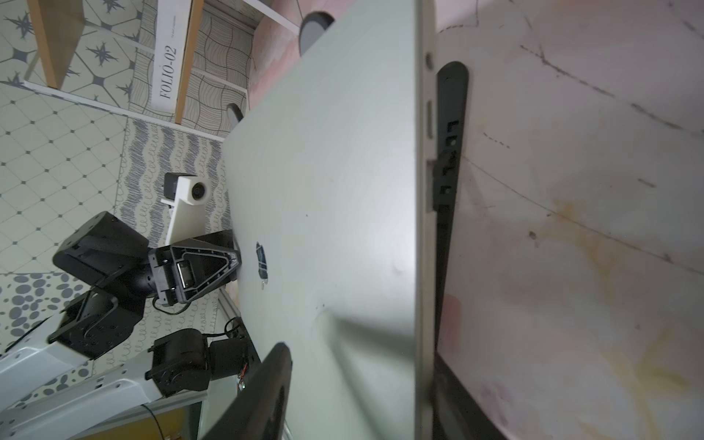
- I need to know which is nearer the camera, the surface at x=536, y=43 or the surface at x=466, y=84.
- the surface at x=536, y=43
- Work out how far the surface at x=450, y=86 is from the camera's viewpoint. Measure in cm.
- 19.4 cm
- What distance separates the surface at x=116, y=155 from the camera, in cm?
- 58.7 cm
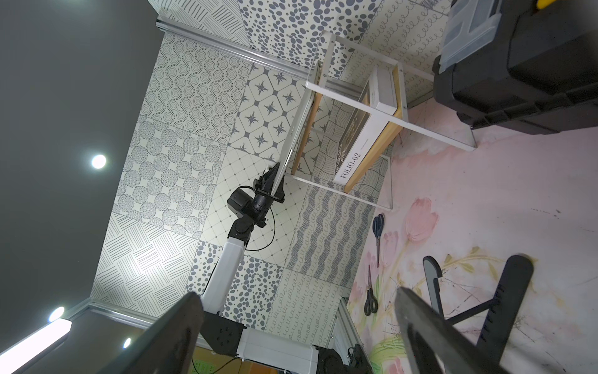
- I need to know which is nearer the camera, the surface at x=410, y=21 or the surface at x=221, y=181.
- the surface at x=410, y=21
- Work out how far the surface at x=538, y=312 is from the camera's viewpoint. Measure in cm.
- 26.0 cm
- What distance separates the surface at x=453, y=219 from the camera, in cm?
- 42.2 cm
